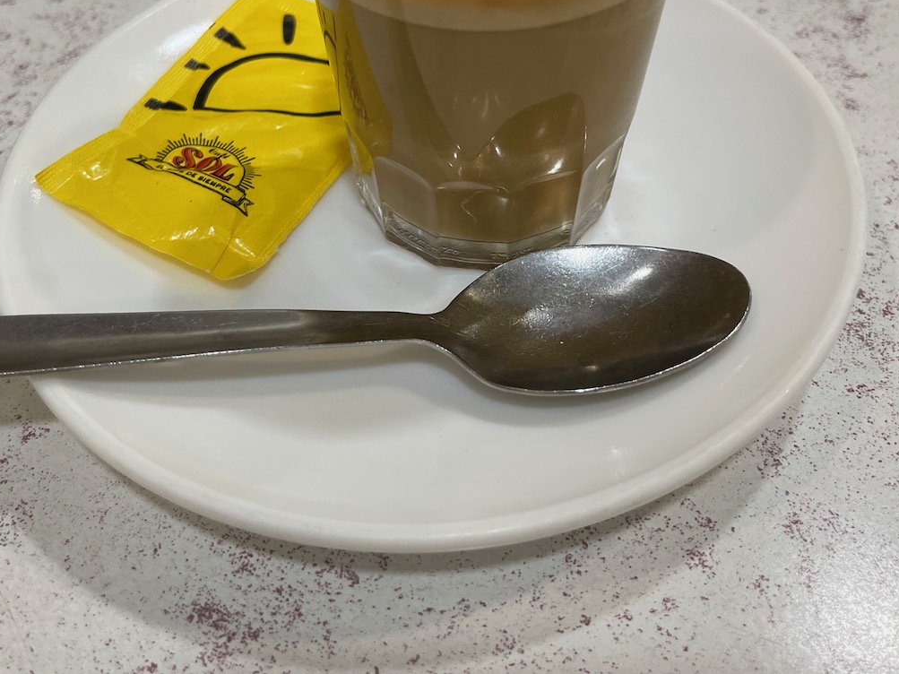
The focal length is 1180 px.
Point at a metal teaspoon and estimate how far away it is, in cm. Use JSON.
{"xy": [477, 326], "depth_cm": 17.5}
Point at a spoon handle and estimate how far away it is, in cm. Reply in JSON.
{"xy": [78, 342], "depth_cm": 16.3}
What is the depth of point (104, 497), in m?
0.173
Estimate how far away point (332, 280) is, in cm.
19.4
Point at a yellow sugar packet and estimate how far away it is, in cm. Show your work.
Location: (219, 142)
Endpoints: (125, 233), (324, 42)
Size in the image = √((324 − 125)² + (233 − 42)²) = 276 px
Real size ≈ 4.9 cm
Distance from the camera = focal length × real size ÷ size in the image = 1180 × 4.9 ÷ 276 = 20.9 cm
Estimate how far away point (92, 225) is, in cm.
19.4
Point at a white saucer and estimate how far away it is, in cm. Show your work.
Location: (409, 401)
Endpoints: (38, 381), (859, 260)
Size in the image = √((859 − 38)² + (381 − 260)²) = 830 px
Real size ≈ 12.2 cm
Distance from the camera = focal length × real size ÷ size in the image = 1180 × 12.2 ÷ 830 = 17.3 cm
